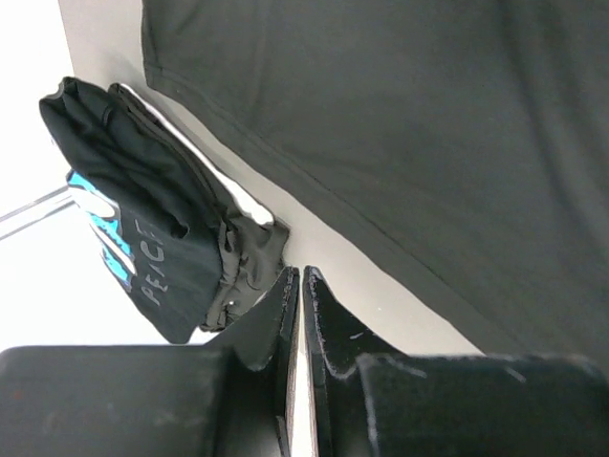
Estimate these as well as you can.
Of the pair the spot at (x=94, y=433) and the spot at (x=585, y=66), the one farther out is the spot at (x=585, y=66).
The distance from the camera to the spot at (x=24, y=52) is 39 cm.
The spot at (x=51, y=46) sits 41 cm from the camera.
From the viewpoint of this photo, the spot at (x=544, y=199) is 18 cm away.
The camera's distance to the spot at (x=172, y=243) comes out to 33 cm.
